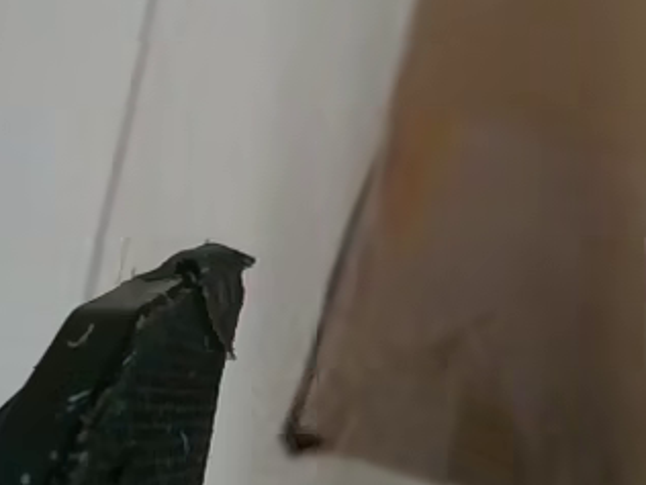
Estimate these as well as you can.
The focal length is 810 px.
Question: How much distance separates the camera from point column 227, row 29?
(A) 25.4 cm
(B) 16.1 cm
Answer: (A) 25.4 cm

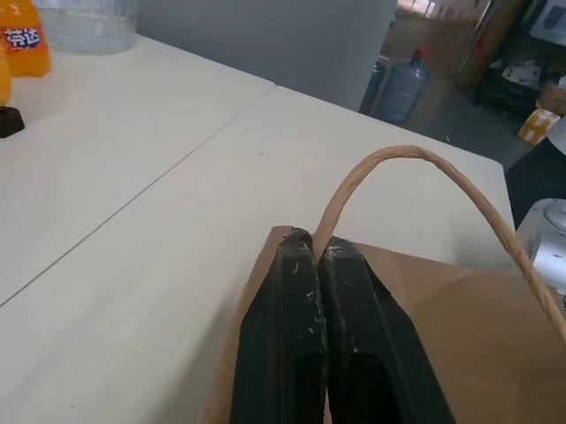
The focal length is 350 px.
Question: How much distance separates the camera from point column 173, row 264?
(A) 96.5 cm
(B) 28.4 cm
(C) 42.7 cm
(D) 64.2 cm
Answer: (B) 28.4 cm

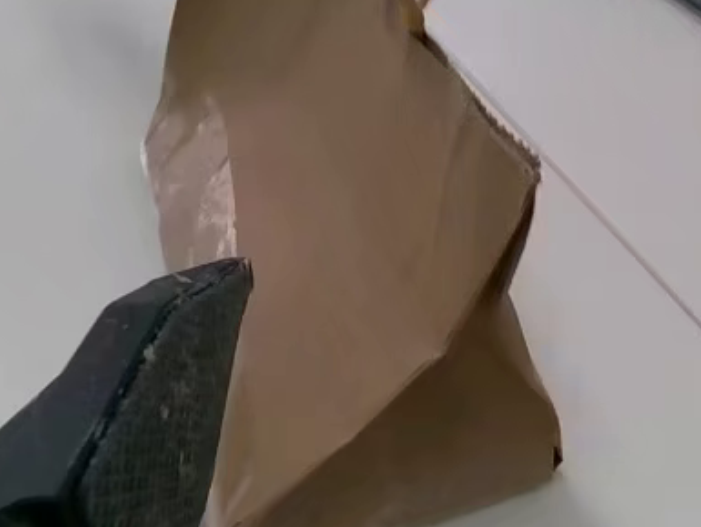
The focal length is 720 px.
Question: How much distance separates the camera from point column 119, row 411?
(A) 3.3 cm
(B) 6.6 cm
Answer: (B) 6.6 cm

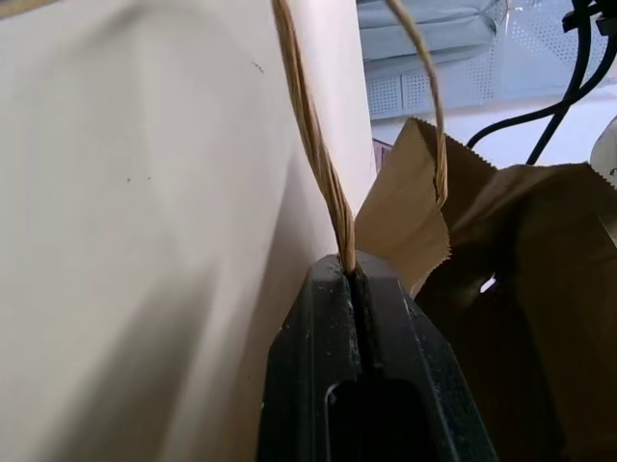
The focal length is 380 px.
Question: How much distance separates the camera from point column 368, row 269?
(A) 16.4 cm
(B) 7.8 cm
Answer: (B) 7.8 cm

